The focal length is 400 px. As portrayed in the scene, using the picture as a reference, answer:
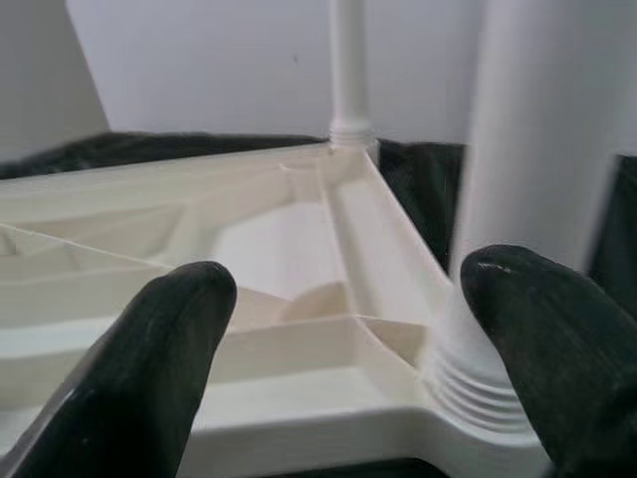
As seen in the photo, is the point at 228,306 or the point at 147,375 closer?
the point at 147,375

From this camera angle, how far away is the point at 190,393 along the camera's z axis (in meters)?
0.07

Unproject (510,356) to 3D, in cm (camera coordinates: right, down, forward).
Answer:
(3.9, 2.5, 8.2)

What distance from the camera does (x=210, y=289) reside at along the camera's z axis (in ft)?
0.28

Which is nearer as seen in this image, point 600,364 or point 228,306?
point 600,364

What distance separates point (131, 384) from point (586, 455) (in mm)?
69

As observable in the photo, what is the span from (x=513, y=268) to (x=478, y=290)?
0.01m

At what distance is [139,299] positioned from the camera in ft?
0.25

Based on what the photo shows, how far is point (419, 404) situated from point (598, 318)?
3.53 inches

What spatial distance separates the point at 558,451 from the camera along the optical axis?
0.07m

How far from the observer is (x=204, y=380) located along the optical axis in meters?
0.08

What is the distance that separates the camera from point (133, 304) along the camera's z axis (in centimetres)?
7.5

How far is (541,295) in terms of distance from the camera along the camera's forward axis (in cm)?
7.3

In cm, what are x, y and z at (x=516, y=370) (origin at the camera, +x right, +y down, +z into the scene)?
(3.9, 2.7, 7.9)

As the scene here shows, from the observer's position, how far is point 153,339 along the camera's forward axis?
6.3cm

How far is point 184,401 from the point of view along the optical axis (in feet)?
0.23

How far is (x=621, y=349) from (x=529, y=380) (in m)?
0.02

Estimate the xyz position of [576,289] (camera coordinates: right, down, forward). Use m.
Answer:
(0.046, 0.010, 0.071)
